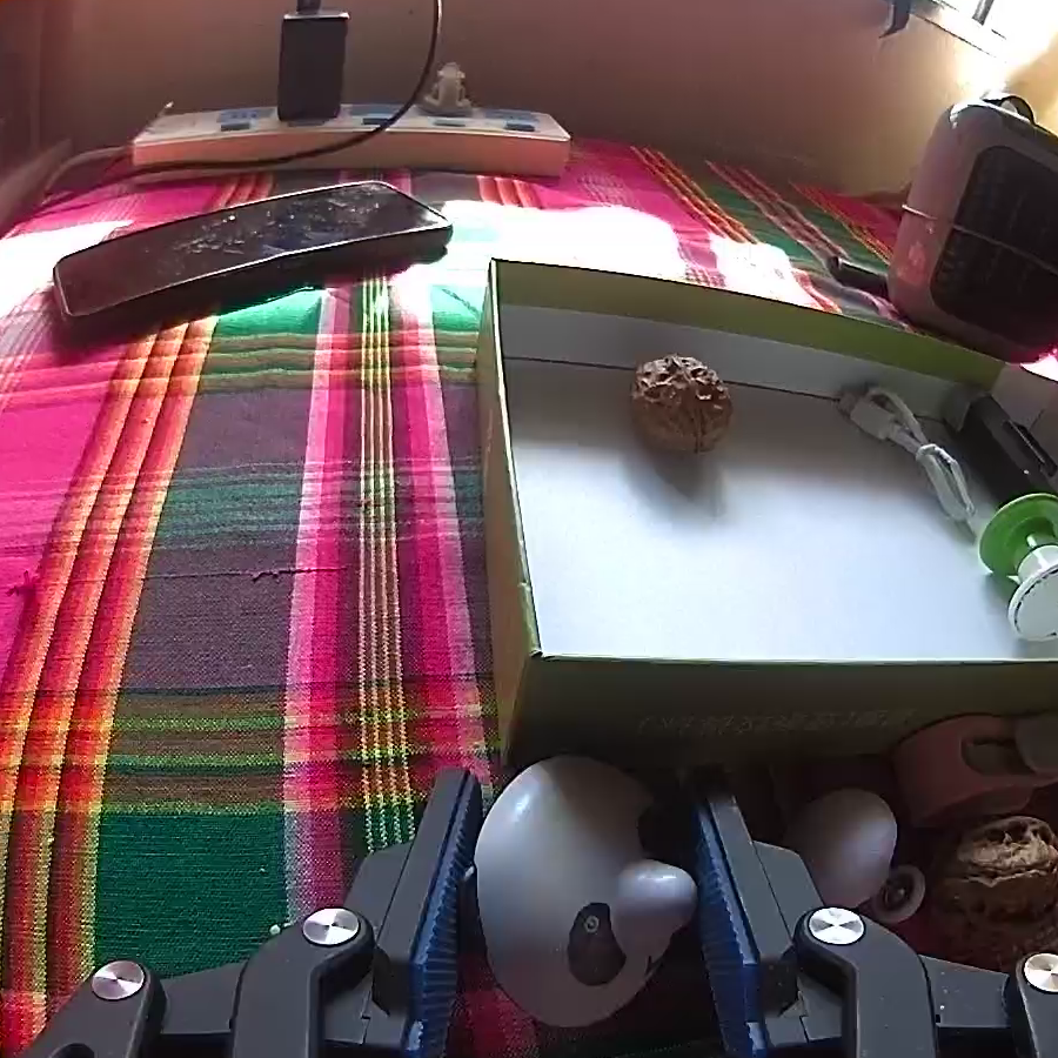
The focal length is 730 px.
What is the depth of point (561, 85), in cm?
45.8
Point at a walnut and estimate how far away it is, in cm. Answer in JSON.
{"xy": [680, 402], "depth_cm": 19.0}
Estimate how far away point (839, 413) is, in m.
0.243
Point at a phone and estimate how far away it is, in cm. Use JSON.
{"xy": [241, 254], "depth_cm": 22.6}
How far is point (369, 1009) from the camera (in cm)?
6.9
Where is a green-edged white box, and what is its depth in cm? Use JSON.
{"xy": [784, 588], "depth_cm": 17.9}
